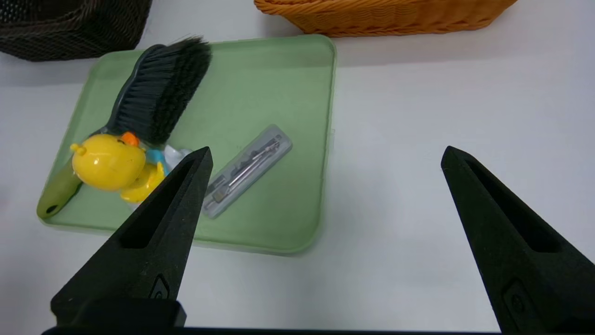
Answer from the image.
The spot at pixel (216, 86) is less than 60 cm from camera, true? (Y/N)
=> Y
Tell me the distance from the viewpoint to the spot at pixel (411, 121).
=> 32.4 cm or so.
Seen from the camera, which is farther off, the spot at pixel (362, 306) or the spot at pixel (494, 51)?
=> The spot at pixel (494, 51), by depth.
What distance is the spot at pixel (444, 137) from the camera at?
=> It's about 31.0 cm away.
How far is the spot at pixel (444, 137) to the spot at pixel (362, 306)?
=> 18.7 cm or so.
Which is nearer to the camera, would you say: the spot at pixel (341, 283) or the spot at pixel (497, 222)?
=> Going with the spot at pixel (497, 222).
